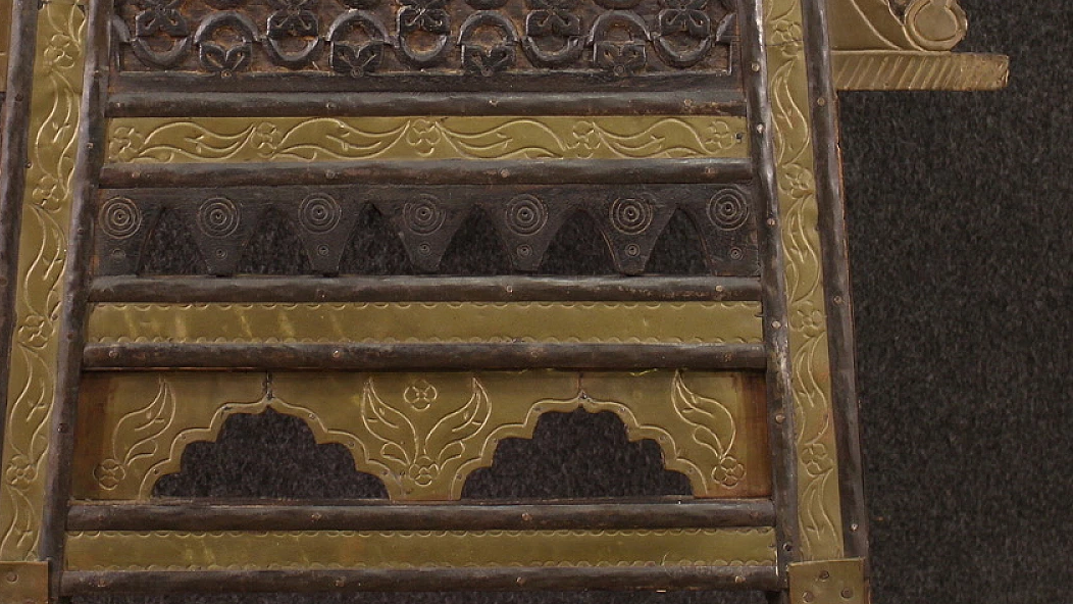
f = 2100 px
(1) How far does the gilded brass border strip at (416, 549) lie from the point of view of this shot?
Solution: 109.4 centimetres
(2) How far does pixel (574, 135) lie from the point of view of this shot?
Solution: 112.5 centimetres
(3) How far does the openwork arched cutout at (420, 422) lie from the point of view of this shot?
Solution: 111.0 centimetres
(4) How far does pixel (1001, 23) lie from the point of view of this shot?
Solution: 141.2 centimetres
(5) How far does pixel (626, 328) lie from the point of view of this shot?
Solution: 110.8 centimetres
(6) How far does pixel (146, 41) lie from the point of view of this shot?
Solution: 112.5 centimetres
